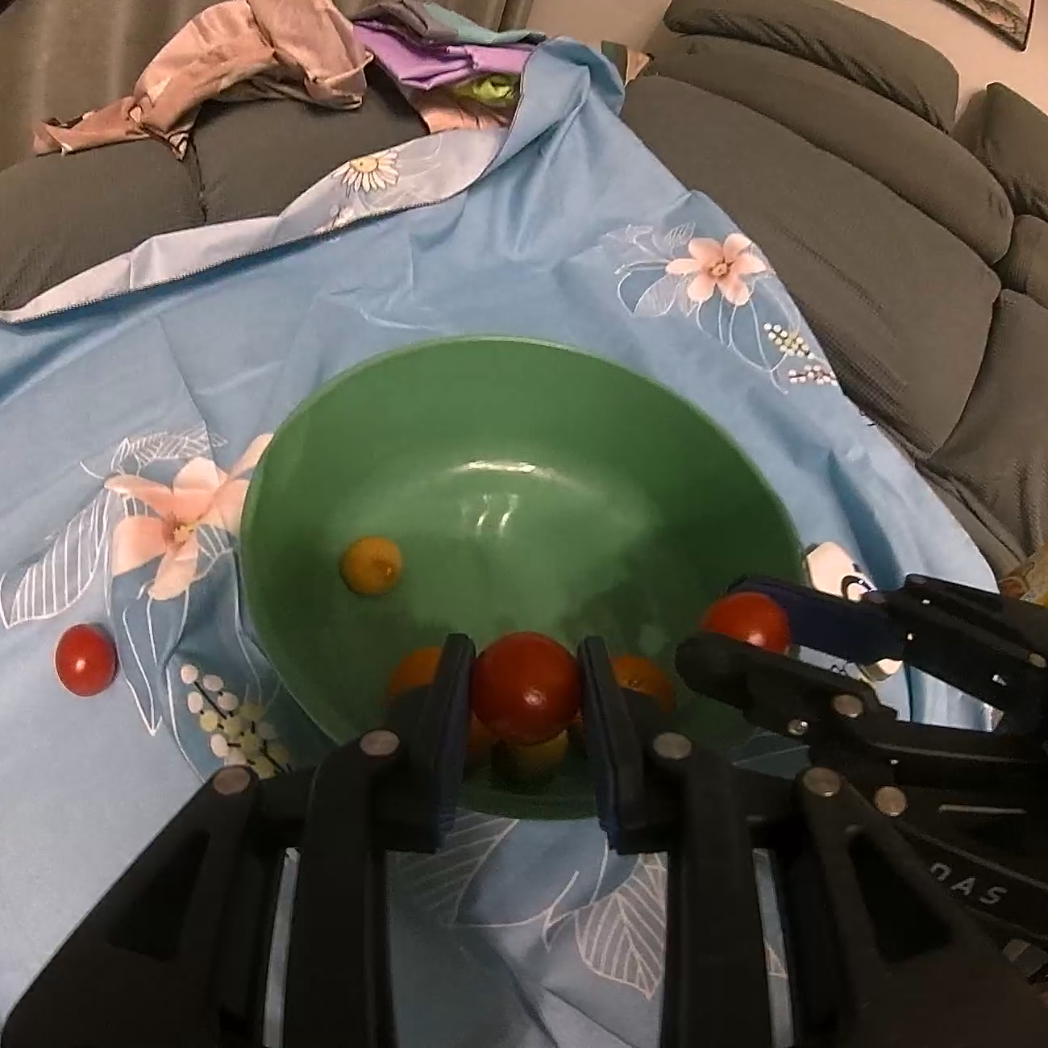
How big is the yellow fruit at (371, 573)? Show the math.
True size ≈ 2.5 cm
Edges: (371, 536), (371, 595)
Apparent size = 595 - 536 = 59 px
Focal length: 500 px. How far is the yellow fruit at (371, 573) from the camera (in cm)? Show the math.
Distance from the camera = focal length · true size / apparent size = 500 · 2.5 / 59 = 21.2 cm
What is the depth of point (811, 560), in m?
0.276
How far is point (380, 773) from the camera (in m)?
0.069
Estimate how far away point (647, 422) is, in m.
0.238
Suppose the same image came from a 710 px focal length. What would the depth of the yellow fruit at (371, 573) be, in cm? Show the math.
Distance from the camera = focal length · true size / apparent size = 710 · 2.5 / 59 = 30.1 cm
